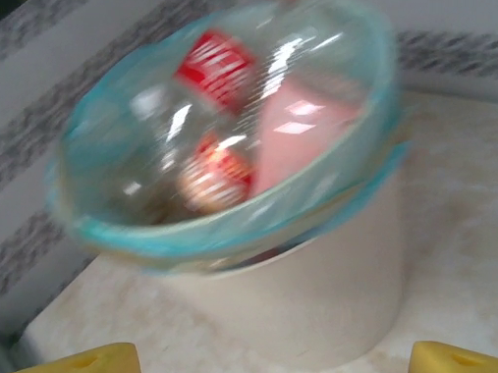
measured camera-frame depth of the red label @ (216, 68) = 29.5 cm
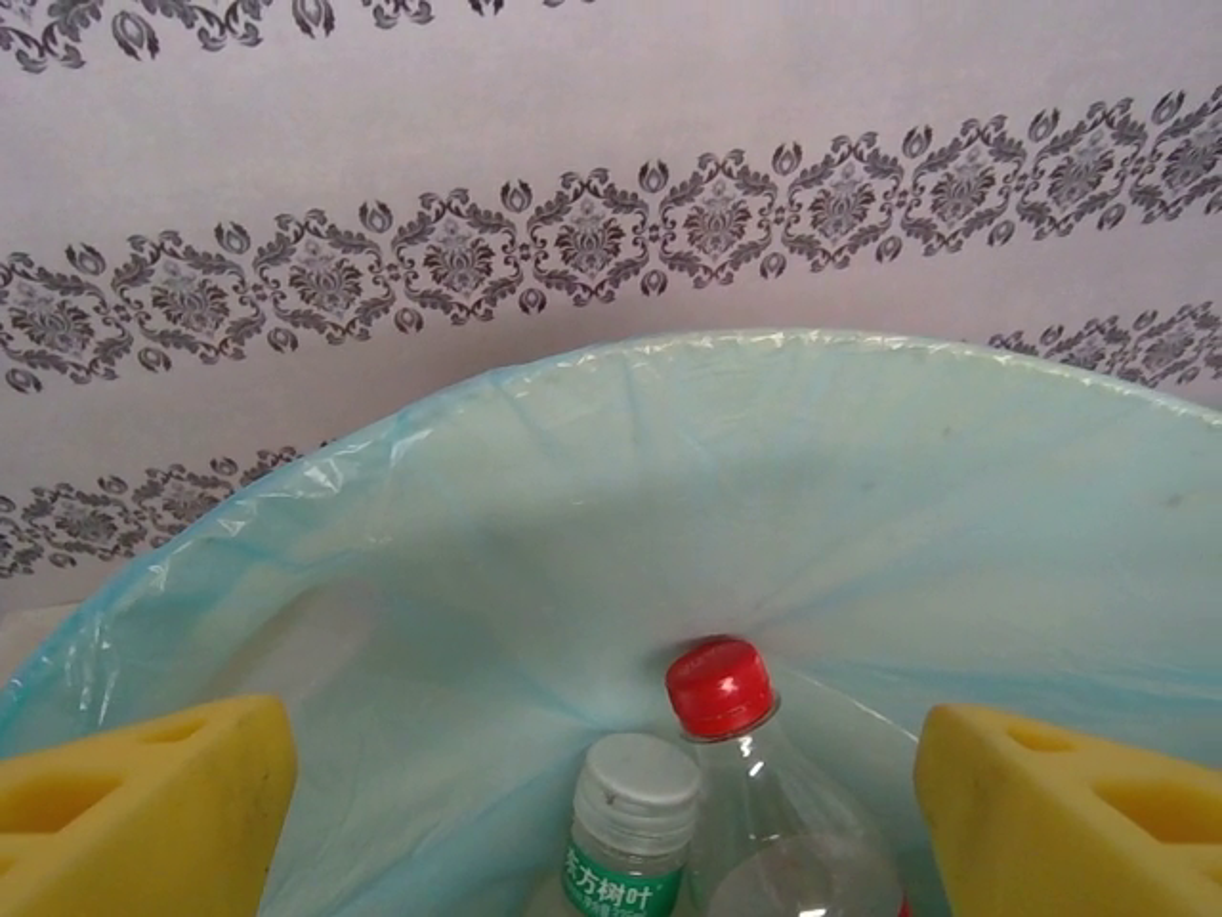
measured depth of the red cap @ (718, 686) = 21.6 cm
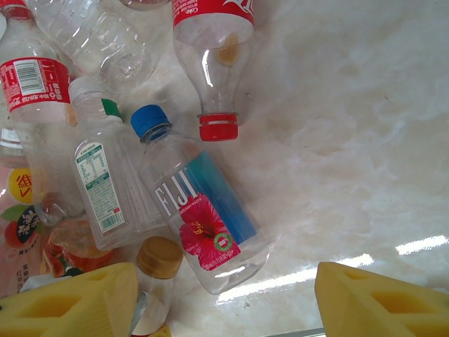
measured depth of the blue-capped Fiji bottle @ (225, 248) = 19.6 cm
